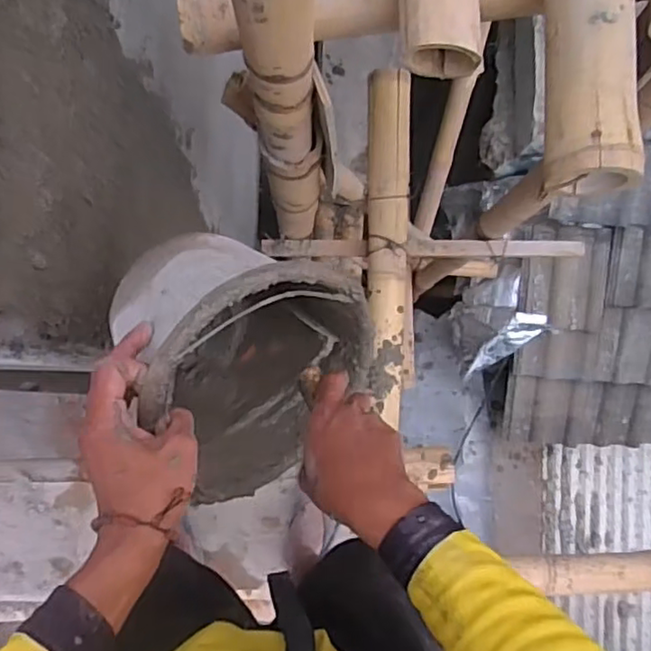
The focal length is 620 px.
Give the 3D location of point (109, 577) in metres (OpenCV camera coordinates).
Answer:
(-0.129, 0.150, 0.385)

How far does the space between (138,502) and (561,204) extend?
2094 millimetres

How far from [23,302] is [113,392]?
147 mm

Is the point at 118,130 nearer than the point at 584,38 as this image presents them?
No

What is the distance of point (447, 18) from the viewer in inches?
19.98

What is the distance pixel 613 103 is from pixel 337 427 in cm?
35.4

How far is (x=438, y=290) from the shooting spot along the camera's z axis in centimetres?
263.6

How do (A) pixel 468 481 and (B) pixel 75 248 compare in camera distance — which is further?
(A) pixel 468 481

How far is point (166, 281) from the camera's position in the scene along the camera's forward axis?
1.731 ft

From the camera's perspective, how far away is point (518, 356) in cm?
238.1

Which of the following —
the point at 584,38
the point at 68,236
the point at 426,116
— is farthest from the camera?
the point at 426,116

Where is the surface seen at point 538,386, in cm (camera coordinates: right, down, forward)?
(83.1, 23.5, 238.8)

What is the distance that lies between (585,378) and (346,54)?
5.022ft

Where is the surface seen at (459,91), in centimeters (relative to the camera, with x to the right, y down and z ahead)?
(44.6, -77.9, 199.9)

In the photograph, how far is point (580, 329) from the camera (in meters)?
2.282

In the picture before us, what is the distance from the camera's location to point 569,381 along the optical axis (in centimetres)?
233.4

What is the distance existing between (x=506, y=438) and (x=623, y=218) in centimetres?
97.7

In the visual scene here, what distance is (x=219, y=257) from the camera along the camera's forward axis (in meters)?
0.536

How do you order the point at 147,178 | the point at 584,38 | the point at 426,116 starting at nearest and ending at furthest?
the point at 584,38
the point at 147,178
the point at 426,116

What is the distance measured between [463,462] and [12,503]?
5.868 ft

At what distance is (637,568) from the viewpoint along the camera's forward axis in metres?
1.304

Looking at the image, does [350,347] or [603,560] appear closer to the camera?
[350,347]

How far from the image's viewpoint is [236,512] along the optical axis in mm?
1307
